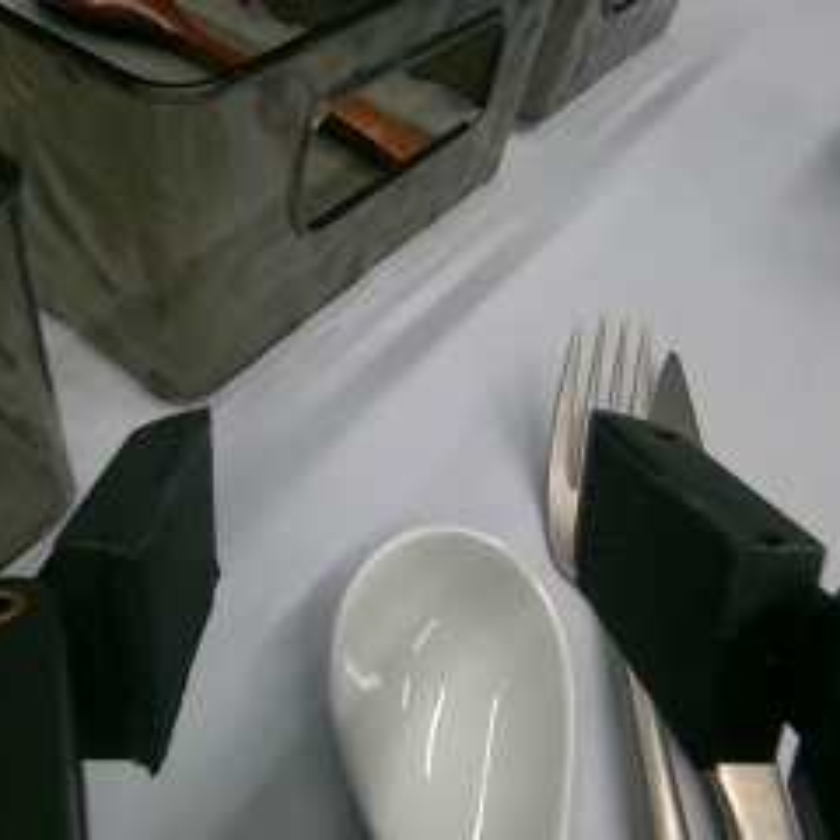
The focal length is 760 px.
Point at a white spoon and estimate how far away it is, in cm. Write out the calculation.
Pixel: (449, 670)
Edge pixels: (330, 682), (572, 682)
Span in pixels = 572 - 330 = 242 px
True span ≈ 4.2 cm
Depth = focal length × true span / span in pixels = 760 × 4.2 / 242 = 13.2 cm
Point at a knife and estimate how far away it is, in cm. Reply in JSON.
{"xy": [750, 799], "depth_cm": 13.1}
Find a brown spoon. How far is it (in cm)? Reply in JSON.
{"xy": [379, 138], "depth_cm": 24.1}
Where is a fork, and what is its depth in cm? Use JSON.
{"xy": [617, 376], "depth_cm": 19.8}
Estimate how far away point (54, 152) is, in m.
0.143
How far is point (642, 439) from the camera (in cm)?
8.9
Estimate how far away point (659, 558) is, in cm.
8.0
